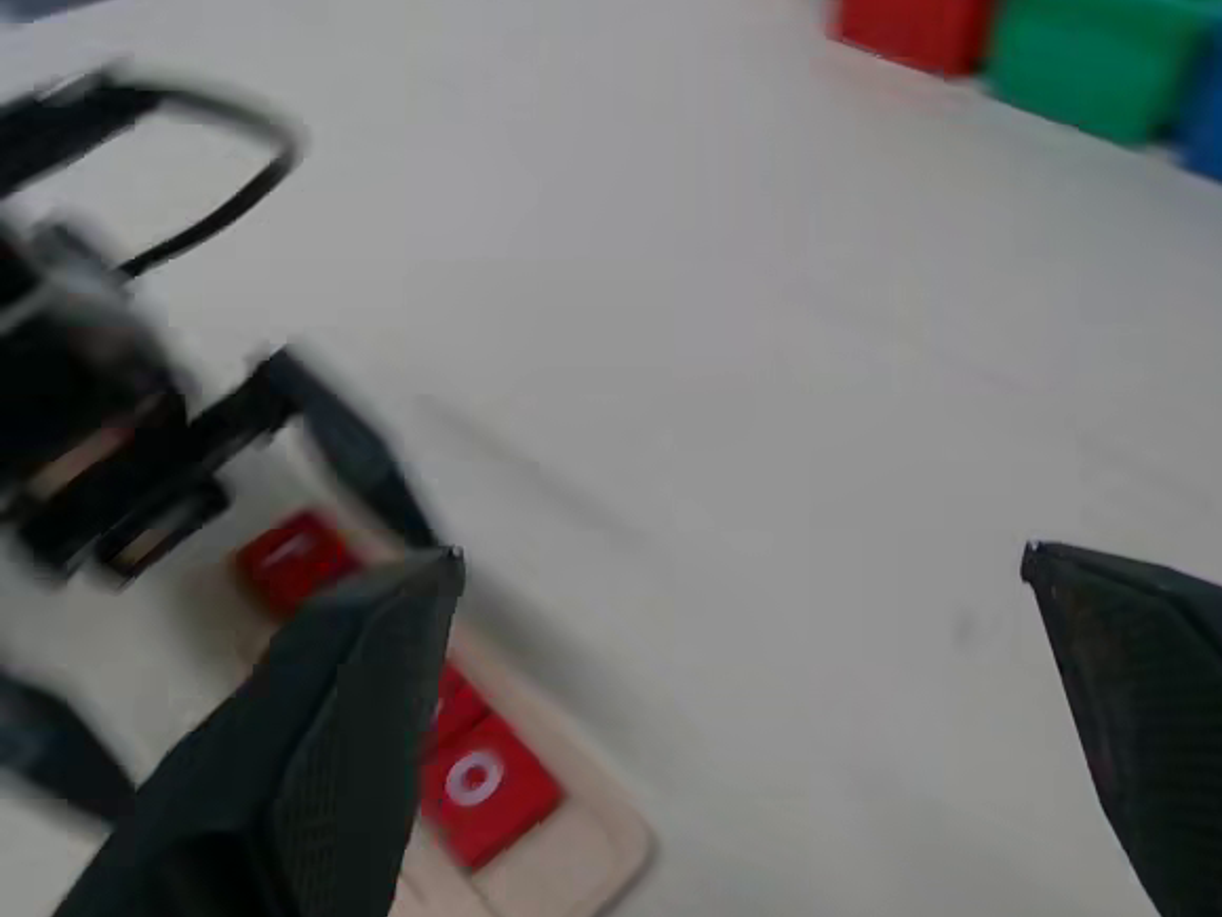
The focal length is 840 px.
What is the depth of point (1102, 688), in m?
0.087
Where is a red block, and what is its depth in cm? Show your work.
Location: (930, 30)
Endpoints: (837, 32), (987, 32)
Apparent span = 987 − 837 = 150 px
Actual span ≈ 10.6 cm
Depth = focal length × actual span / apparent span = 840 × 10.6 / 150 = 59.4 cm
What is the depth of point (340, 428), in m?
0.210
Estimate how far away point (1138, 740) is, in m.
0.080
